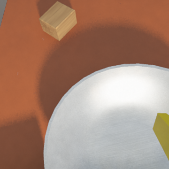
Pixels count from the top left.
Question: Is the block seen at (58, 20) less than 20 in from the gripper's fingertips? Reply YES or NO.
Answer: YES.

